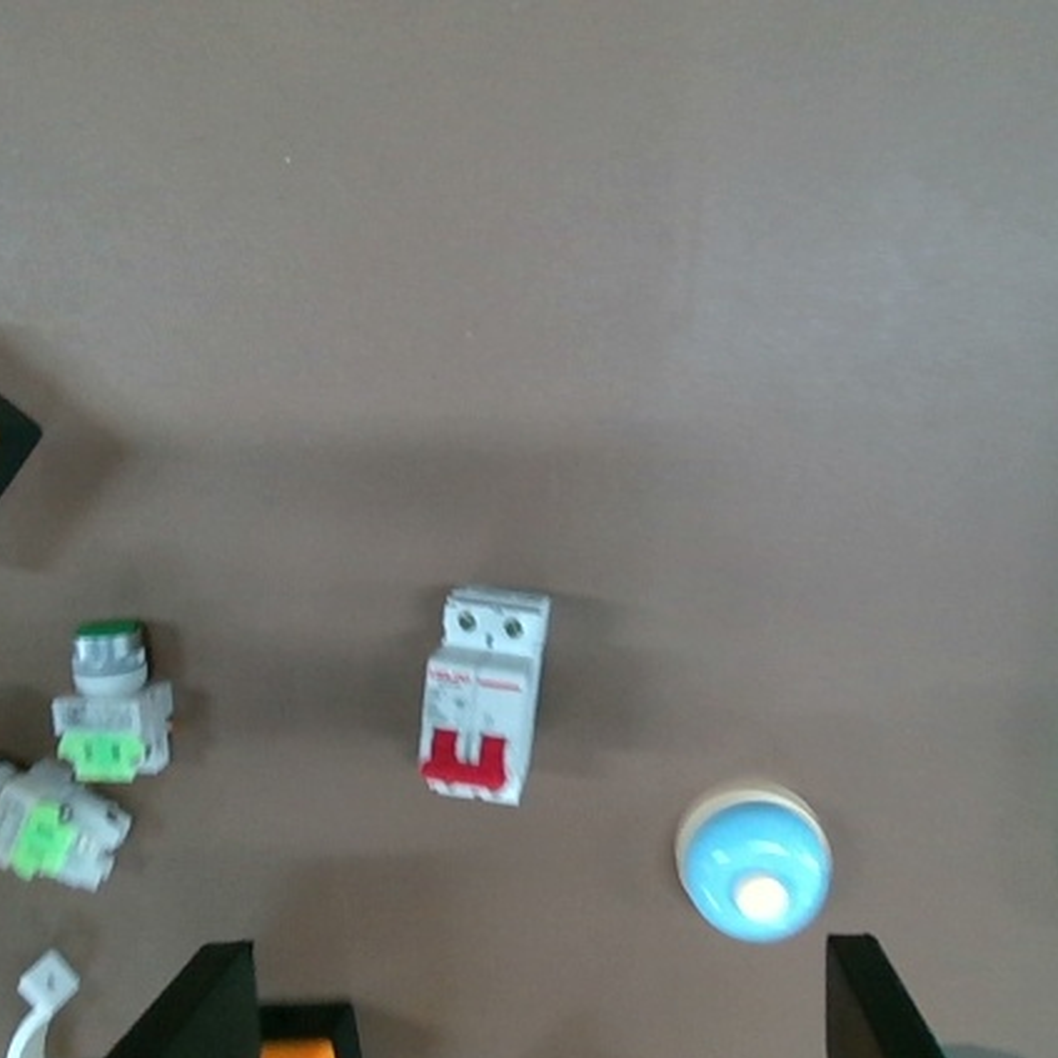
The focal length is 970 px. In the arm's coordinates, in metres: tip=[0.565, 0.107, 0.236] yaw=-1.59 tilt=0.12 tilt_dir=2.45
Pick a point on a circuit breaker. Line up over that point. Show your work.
Circuit breaker: pixel (480, 712)
Where the gripper would land: (615, 623)
Offset right in the picture ≈ -0.046 m
Offset up in the picture ≈ -0.018 m
Picture right, in the arm's axes = (cos(yaw), sin(yaw)) = (cos(-1.59), sin(-1.59)) = (-0.019, -1.000)
Picture up, in the arm's axes = (-sin(yaw), cos(yaw)) = (1.000, -0.019)
Move = offset right × picture right + offset up × picture up = -0.046 × (-0.019, -1.000) + (-0.018) × (1.000, -0.019) = (-0.017, 0.046) m
New position = tip + move = (0.565, 0.107) + (-0.017, 0.046) = (0.548, 0.153) m
Distance to move = √((-0.017)² + 0.046²) = 0.049 m
Lined up already (within 0.02 m)? 0.049 ≥ 0.02, so no
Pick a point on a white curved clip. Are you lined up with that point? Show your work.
White curved clip: pixel (46, 986)
Where the gripper would land: (615, 623)
Offset right in the picture ≈ -0.267 m
Offset up in the picture ≈ -0.171 m
Picture right, in the arm's axes = (cos(yaw), sin(yaw)) = (cos(-1.59), sin(-1.59)) = (-0.019, -1.000)
Picture up, in the arm's axes = (-sin(yaw), cos(yaw)) = (1.000, -0.019)
Move = offset right × picture right + offset up × picture up = -0.267 × (-0.019, -1.000) + (-0.171) × (1.000, -0.019) = (-0.166, 0.270) m
New position = tip + move = (0.565, 0.107) + (-0.166, 0.270) = (0.399, 0.377) m
Distance to move = √((-0.166)² + 0.270²) = 0.317 m
Lined up (within 0.02 m)? 0.317 ≥ 0.02, so no
